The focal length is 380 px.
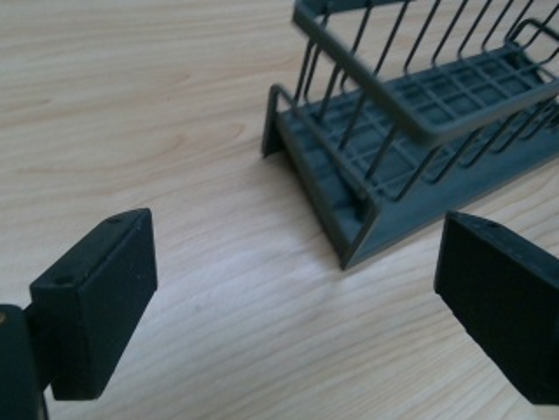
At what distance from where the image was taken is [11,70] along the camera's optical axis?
0.255 m

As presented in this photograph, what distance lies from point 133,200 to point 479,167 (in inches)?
8.50

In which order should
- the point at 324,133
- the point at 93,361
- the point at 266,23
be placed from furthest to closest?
the point at 266,23 → the point at 324,133 → the point at 93,361

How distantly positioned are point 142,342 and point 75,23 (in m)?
0.266

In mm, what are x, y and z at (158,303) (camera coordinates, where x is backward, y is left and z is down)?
(-184, 60, 46)

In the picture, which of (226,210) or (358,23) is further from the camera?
(358,23)

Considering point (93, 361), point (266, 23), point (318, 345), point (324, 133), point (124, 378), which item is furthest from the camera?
point (266, 23)

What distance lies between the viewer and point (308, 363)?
0.182m

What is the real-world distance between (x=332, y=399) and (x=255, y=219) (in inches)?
4.01

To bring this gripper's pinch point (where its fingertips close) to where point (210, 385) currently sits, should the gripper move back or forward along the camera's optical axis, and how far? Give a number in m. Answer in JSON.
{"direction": "forward", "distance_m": 0.055}

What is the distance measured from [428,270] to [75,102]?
25.0 centimetres

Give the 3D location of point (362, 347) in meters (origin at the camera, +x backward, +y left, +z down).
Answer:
(-0.190, -0.041, 0.068)

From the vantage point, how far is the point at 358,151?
0.225 m

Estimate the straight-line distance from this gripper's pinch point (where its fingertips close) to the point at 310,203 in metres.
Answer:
0.123

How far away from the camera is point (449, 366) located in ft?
0.629

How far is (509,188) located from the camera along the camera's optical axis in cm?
27.2

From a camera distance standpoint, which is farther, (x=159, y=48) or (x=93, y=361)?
(x=159, y=48)

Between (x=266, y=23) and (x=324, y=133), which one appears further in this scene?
(x=266, y=23)

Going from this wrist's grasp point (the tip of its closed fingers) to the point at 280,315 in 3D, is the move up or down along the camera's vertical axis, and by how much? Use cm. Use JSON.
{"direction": "down", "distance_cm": 4.6}

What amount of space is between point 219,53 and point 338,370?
25.1 centimetres

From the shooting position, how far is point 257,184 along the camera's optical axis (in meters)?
0.237

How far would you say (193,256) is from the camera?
202 millimetres

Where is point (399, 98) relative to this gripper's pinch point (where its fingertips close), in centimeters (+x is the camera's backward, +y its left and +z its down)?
(-2.6, -4.0, -4.8)

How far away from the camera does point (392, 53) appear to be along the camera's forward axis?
0.348 meters

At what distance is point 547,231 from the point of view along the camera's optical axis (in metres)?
0.254

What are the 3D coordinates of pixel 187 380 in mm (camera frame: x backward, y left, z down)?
(-168, 41, 77)

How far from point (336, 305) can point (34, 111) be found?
225mm
